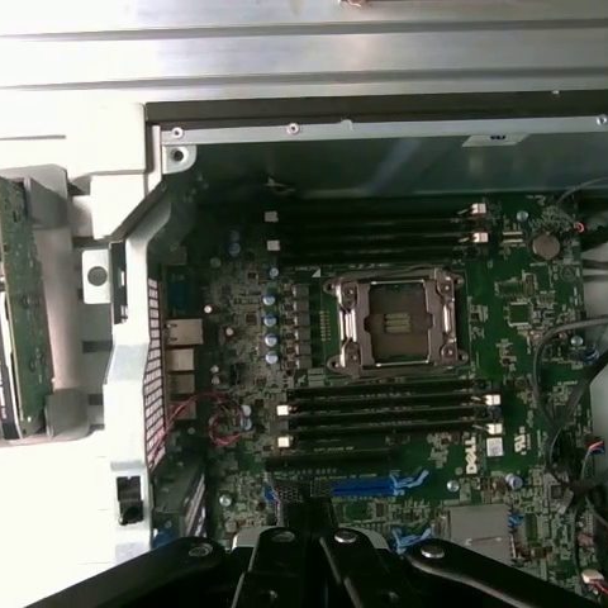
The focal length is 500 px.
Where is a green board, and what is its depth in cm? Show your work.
Pixel: (25, 317)
Edge pixels: (12, 181), (39, 430)
Size in pixels = sqrt((39 - 12)^2 + (430 - 181)^2) = 250 px
Physical size ≈ 16.4 cm
Distance = focal length * physical size / size in pixels = 500 * 16.4 / 250 = 32.8 cm
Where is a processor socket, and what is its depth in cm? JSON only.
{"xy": [399, 319], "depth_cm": 36.1}
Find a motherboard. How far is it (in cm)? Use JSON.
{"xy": [507, 304], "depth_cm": 36.6}
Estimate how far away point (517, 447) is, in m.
0.363
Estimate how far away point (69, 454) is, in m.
0.371
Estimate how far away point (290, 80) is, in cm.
38.6
